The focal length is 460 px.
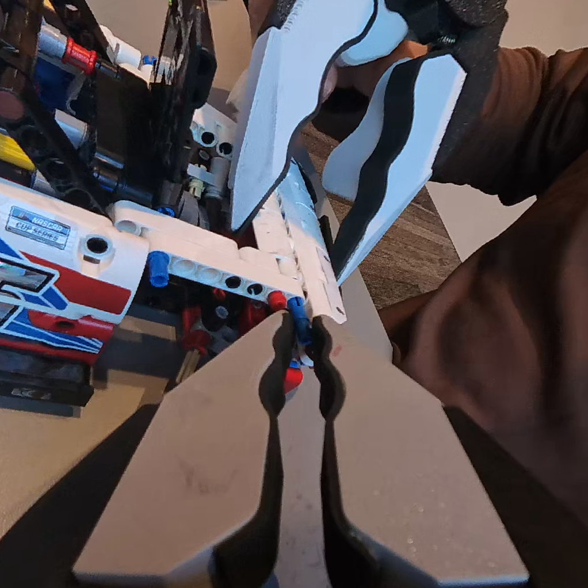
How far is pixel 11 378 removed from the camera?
0.123 metres

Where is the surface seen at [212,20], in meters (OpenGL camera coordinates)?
(-0.056, 0.186, -0.362)

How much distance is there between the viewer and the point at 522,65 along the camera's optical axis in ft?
1.238

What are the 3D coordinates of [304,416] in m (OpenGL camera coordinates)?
(0.005, -0.056, -0.198)

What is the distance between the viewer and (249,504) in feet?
0.229

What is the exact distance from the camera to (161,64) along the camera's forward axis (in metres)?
0.146

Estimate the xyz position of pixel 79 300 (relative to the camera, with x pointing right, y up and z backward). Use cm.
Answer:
(-5.5, -0.3, -12.1)

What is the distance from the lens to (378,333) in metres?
0.276

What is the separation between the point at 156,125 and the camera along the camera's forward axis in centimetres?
14.3

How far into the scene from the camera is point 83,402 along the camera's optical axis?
0.133 meters

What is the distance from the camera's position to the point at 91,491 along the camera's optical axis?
0.073 meters

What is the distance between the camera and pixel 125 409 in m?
0.148
